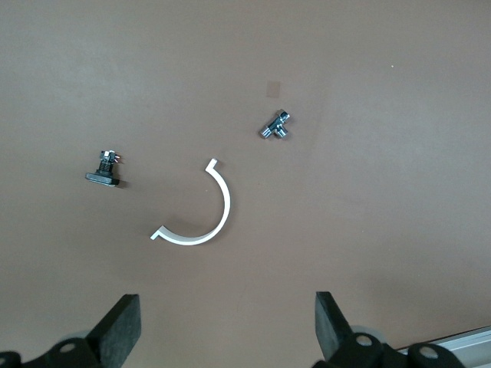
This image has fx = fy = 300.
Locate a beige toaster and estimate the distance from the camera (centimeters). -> not visible
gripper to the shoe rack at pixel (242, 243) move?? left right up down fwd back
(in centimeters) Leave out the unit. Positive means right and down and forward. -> not in view
